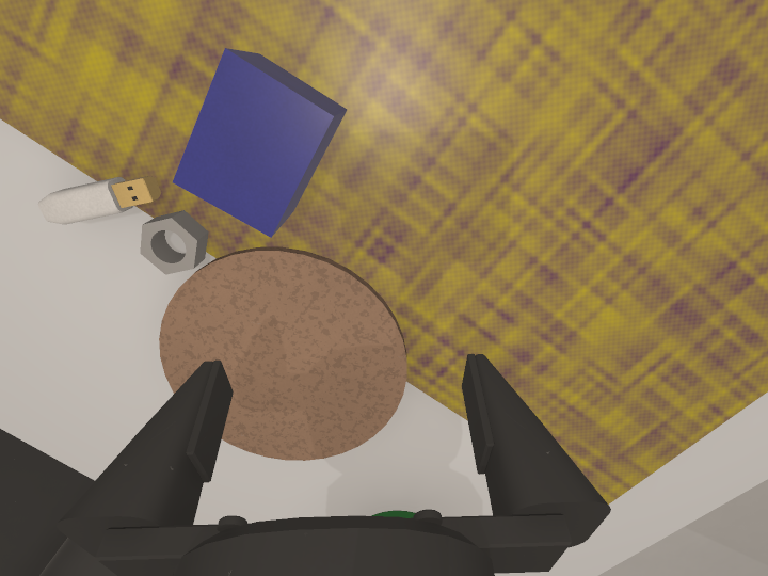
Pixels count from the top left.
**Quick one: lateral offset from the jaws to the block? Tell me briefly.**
Roughly 2 cm to the left for the block.

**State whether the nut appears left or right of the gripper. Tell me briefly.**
My answer: left.

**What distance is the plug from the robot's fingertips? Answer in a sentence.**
It measures 10 cm.

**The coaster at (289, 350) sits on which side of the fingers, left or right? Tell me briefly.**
Going by the photo, left.

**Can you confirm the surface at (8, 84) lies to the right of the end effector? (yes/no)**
no

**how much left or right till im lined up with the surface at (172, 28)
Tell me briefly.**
Roughly 5 cm to the left for the surface at (172, 28).

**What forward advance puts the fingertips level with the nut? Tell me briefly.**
Around 5 cm forward.

